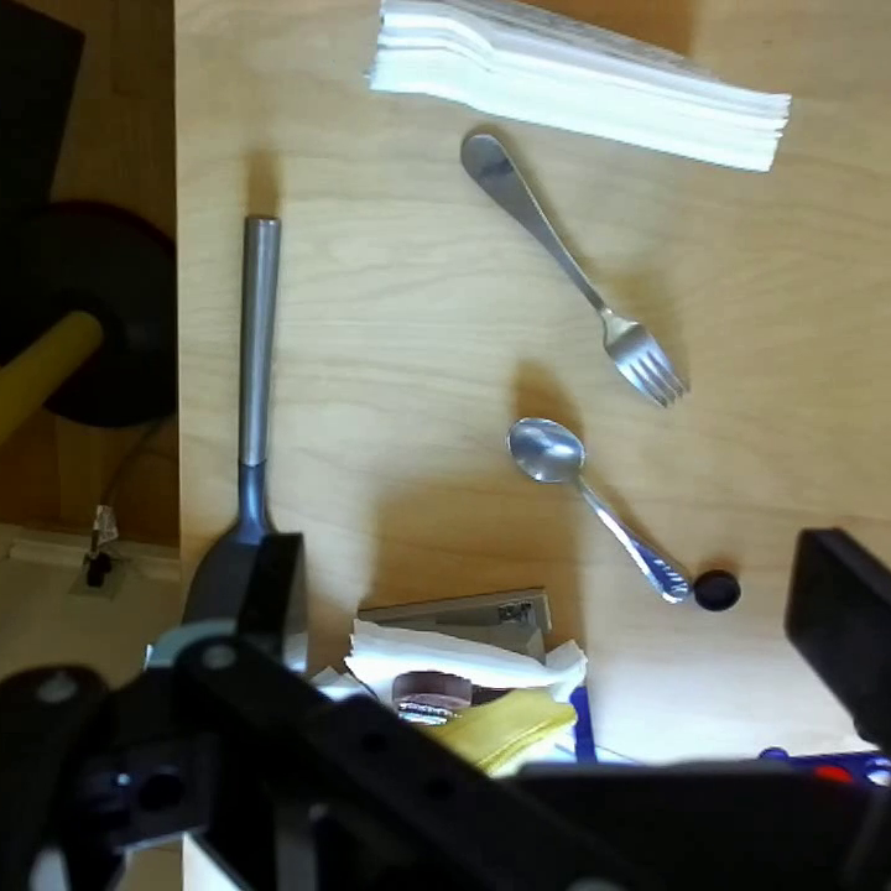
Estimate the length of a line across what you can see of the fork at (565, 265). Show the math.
Physical span ≈ 21.1 cm
Edge pixels: (465, 138), (673, 401)
Span in the image = √((673 - 465)² + (401 - 138)²) = 335 px
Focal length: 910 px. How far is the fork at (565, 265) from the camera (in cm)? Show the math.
Depth = focal length × physical span / span in the image = 910 × 21.1 / 335 = 57.3 cm
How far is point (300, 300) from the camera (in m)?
0.57
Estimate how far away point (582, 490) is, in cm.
61.9
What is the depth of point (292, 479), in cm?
63.6
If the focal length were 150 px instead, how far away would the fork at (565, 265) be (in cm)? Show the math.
Depth = focal length × physical span / span in the image = 150 × 21.1 / 335 = 9.4 cm
